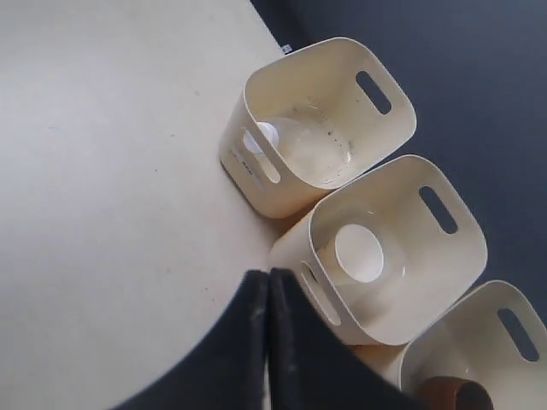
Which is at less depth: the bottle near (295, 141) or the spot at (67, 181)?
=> spot at (67, 181)
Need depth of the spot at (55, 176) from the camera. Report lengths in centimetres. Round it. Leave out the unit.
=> 51
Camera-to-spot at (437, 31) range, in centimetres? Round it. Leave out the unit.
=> 82
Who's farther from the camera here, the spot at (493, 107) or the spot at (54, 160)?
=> spot at (493, 107)
